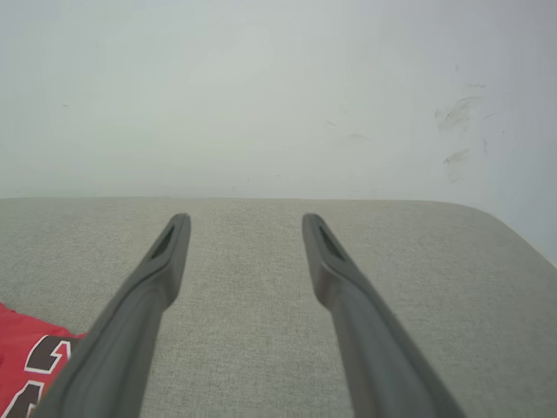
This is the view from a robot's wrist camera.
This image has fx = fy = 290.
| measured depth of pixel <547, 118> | 23.1 inches |
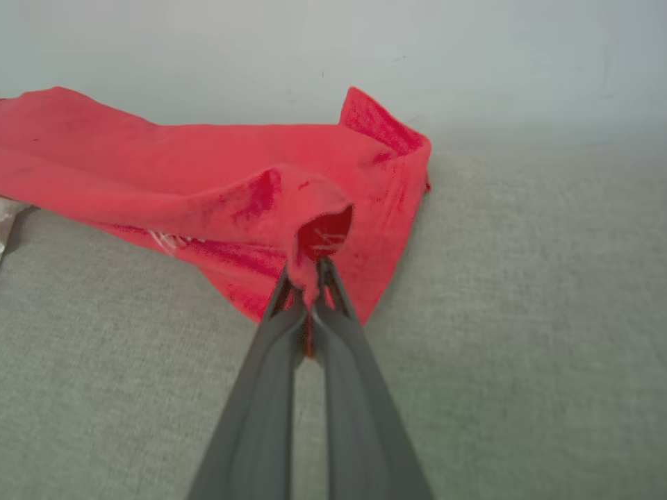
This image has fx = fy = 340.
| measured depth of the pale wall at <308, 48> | 11.6 inches |
